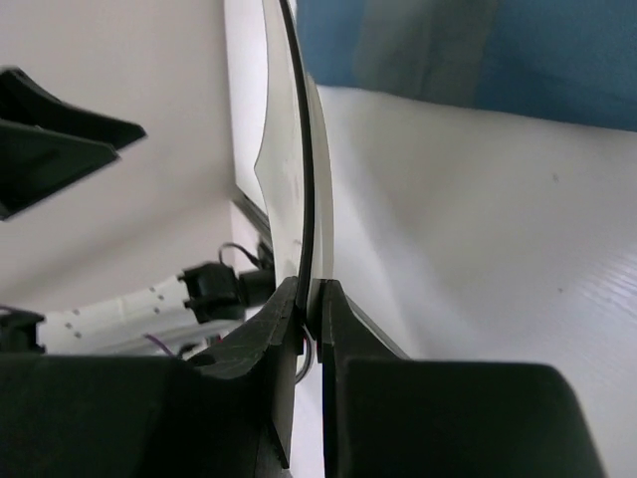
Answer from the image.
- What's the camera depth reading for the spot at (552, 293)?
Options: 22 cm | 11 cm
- 22 cm
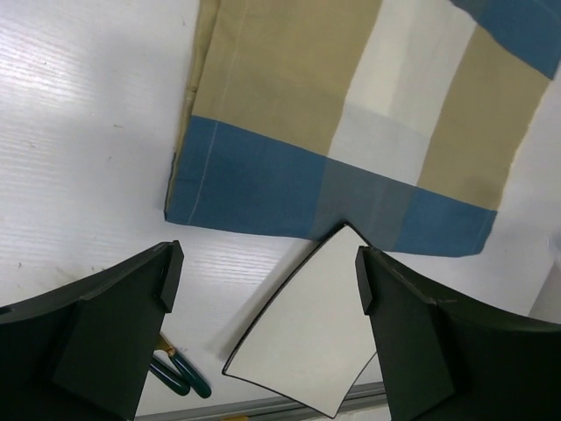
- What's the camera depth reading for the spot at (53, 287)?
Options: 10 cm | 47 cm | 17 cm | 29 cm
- 29 cm
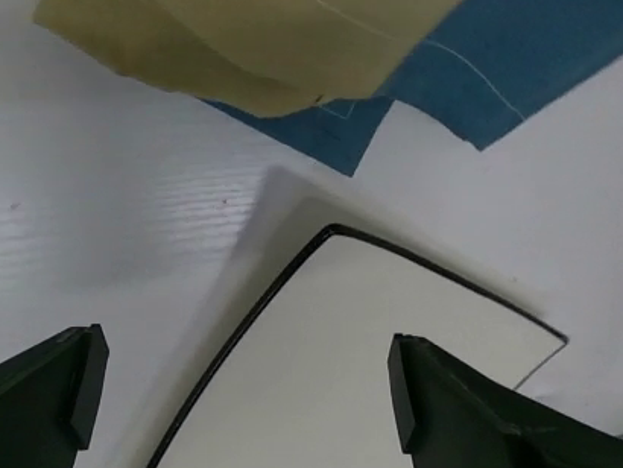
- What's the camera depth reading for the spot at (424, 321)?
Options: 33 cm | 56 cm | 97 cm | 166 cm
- 33 cm
